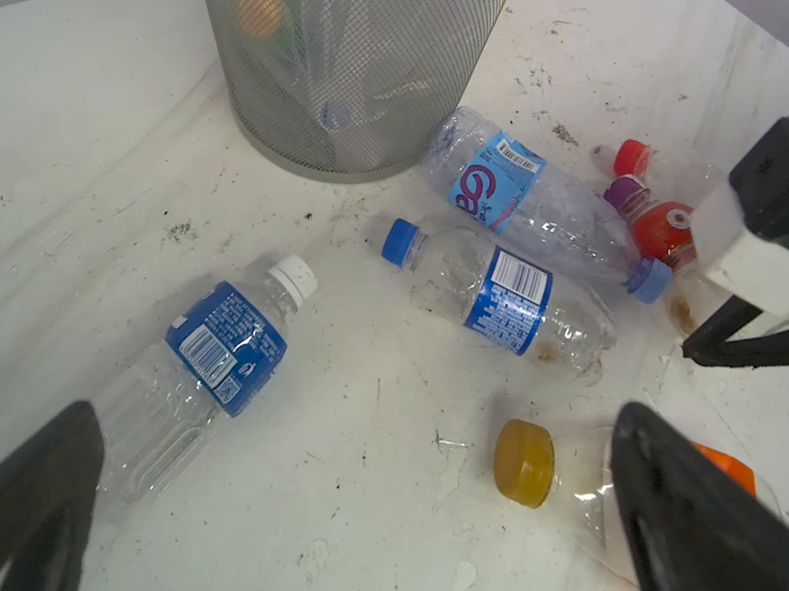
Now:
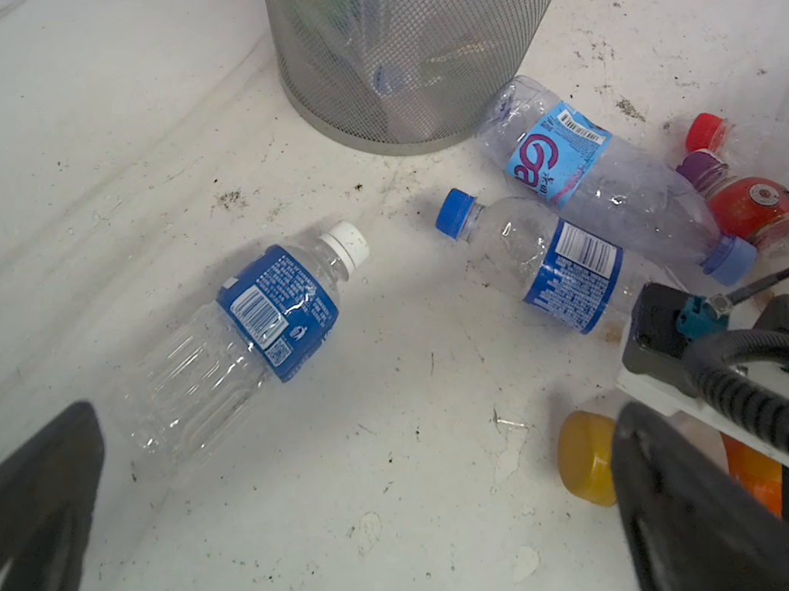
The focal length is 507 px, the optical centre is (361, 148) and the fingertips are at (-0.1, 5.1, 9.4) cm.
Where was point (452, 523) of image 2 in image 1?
[395, 543]
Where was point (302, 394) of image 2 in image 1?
[251, 428]
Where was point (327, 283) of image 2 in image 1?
[275, 318]
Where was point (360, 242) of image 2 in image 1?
[308, 275]
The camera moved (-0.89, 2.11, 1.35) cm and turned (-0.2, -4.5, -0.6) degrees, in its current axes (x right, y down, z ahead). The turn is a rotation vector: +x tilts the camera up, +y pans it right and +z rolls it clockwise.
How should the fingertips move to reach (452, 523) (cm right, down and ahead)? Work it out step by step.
In image 1: (395, 543)
Lens distortion: small, but non-square pixels can throw off triangulation
Depth by eye: about 27.9 cm
Right of the camera: about 5.0 cm
Down from the camera: about 19.4 cm
Offset = (right, down, depth) - fingertips = (5.0, 19.4, 27.9) - (-0.1, 5.1, 9.4) = (5.1, 14.3, 18.5) cm
Between the fingers? no
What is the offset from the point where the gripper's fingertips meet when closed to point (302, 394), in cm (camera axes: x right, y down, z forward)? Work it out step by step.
In image 1: (251, 428)
Lens distortion: small, but non-square pixels can throw off triangulation
Depth by eye: about 31.3 cm
Right of the camera: about -3.7 cm
Down from the camera: about 14.3 cm
Offset = (right, down, depth) - fingertips = (-3.7, 14.3, 31.3) - (-0.1, 5.1, 9.4) = (-3.6, 9.2, 21.9) cm
Between the fingers? no
